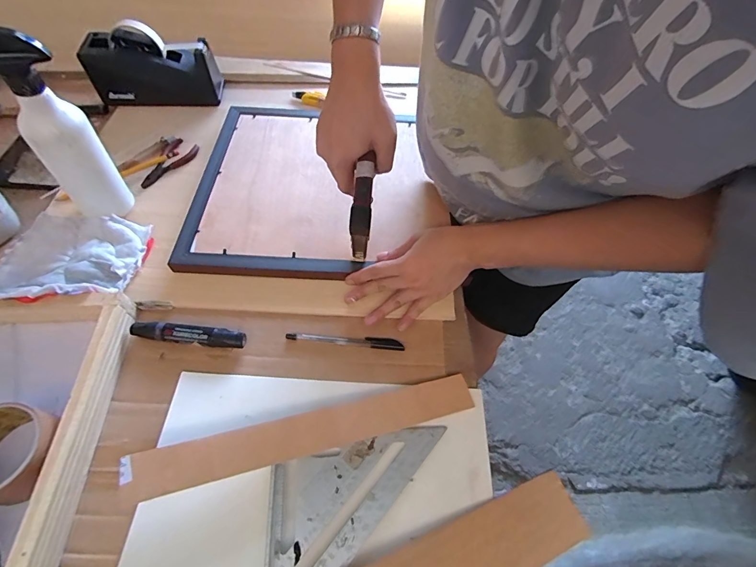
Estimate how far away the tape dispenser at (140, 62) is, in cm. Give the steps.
Edges: (79, 61), (217, 63)
Physical size across the line of sight ≈ 24.2 cm
Size in pixels = sqrt((217 - 79)^2 + (63 - 61)^2) = 138 px
Focal length ≈ 370 px
Distance from the camera = focal length * physical size / size in pixels = 370 * 24.2 / 138 = 64.9 cm
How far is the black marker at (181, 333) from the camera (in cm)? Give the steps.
Edges: (130, 327), (246, 341)
Physical size across the line of sight ≈ 13.9 cm
Size in pixels = sqrt((246 - 130)^2 + (341 - 327)^2) = 117 px
Distance from the camera = focal length * physical size / size in pixels = 370 * 13.9 / 117 = 44.0 cm
